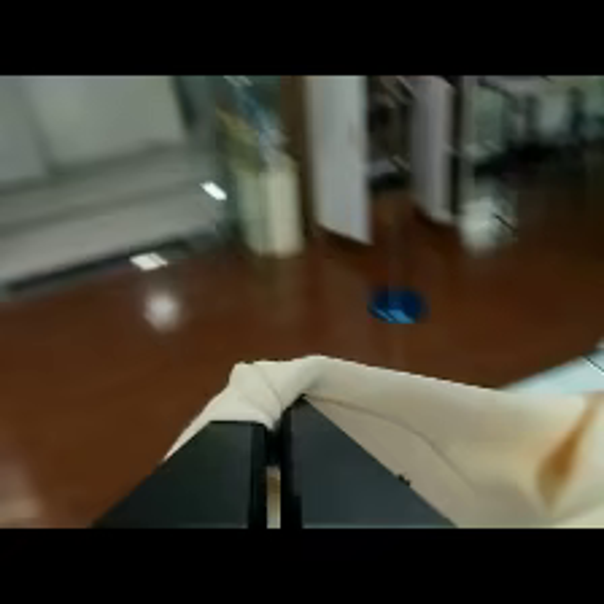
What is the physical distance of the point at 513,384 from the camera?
107.9cm

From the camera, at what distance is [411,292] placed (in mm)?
1333

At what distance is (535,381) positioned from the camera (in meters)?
1.08

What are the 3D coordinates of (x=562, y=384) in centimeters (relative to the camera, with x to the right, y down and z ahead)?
(46.3, 11.9, 106.9)

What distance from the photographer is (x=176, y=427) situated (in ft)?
3.41

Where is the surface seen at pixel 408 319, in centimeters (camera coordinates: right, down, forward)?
(24.5, 1.4, 125.3)

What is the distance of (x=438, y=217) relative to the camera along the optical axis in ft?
5.27

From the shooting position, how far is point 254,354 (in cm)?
118.9

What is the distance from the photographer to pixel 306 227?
1.58 m

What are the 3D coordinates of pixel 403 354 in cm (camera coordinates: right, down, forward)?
(21.8, 7.6, 116.3)

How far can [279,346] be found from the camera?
120.6cm

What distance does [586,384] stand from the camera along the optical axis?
1065mm
